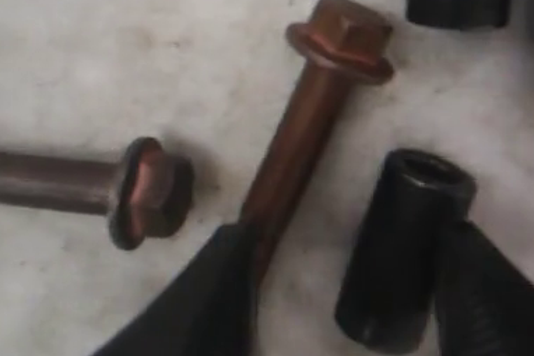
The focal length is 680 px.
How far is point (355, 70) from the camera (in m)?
0.113
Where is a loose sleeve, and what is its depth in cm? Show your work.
Location: (403, 254)
Endpoints: (366, 346), (437, 156)
Size in pixels = sqrt((437 - 366)^2 + (346 - 156)^2) = 203 px
Real size ≈ 3.7 cm
Distance = focal length * real size / size in pixels = 680 * 3.7 / 203 = 12.4 cm
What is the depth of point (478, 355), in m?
0.092
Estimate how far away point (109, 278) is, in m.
0.141
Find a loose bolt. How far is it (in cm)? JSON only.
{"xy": [315, 113], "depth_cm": 12.0}
